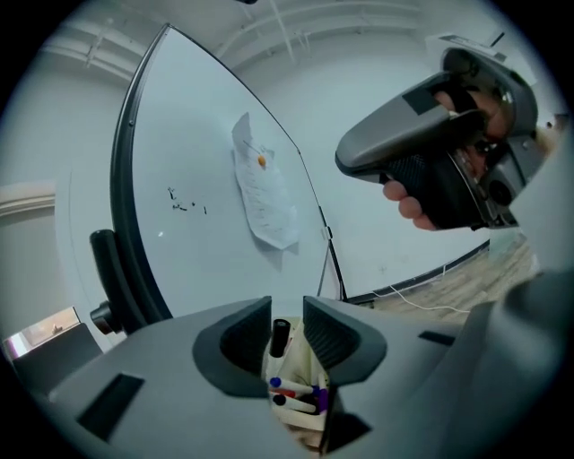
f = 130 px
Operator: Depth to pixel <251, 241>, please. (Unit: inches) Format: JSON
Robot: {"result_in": 8}
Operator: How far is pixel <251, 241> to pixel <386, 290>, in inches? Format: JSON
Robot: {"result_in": 64}
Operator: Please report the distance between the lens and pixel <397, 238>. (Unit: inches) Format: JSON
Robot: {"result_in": 44}
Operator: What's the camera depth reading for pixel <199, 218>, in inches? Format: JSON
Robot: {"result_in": 5}
